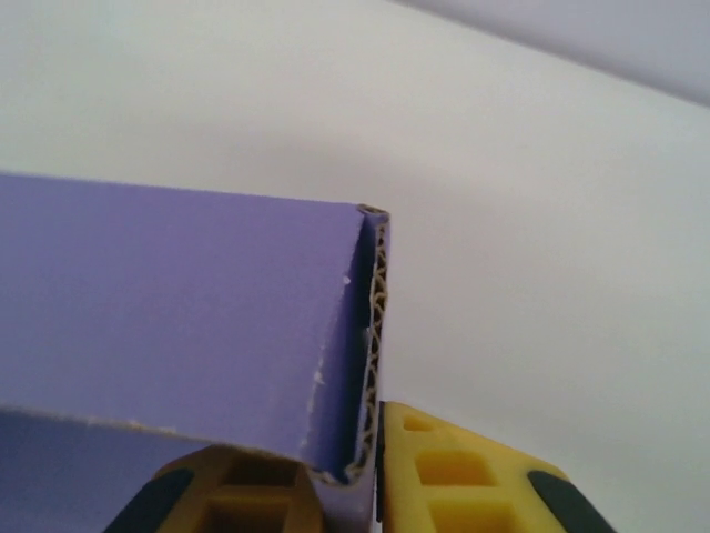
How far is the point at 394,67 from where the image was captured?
33.8cm

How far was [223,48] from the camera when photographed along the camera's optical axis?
336 millimetres

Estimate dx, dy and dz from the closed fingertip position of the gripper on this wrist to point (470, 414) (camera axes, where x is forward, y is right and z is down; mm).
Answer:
(135, 59, 43)

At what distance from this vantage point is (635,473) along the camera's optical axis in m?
0.221

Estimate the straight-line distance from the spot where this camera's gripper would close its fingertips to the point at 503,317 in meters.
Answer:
0.181

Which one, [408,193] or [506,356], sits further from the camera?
[408,193]

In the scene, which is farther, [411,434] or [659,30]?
[659,30]

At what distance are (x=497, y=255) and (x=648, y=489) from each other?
0.144 metres

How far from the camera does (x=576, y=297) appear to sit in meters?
0.262

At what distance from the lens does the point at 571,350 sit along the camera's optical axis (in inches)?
9.75

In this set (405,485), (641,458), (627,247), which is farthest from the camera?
(627,247)

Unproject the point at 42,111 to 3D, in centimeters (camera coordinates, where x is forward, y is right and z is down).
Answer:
(29.8, -21.9, -10.7)

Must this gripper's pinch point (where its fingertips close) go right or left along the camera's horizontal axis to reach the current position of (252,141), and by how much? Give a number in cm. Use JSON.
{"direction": "left", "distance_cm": 7.3}

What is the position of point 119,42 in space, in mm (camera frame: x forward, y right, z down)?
(332, -184, -173)

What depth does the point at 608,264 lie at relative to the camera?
27.3 centimetres

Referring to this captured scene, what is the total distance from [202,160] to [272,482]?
258 mm

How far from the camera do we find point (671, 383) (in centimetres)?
24.3

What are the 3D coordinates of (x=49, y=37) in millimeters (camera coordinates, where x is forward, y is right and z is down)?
(330, -237, -176)

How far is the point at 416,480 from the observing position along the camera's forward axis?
0.063 m

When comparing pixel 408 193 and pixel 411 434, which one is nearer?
pixel 411 434

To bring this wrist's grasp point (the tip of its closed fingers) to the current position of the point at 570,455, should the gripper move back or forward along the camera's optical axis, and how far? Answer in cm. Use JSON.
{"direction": "forward", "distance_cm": 12.9}

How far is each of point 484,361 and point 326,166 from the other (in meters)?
0.160

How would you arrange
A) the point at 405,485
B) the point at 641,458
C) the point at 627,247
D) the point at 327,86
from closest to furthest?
1. the point at 405,485
2. the point at 641,458
3. the point at 627,247
4. the point at 327,86

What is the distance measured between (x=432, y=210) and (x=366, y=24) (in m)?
0.185

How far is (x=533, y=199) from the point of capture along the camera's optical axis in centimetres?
29.1

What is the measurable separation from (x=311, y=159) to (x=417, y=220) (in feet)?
0.275

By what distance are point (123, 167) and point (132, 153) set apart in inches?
0.46
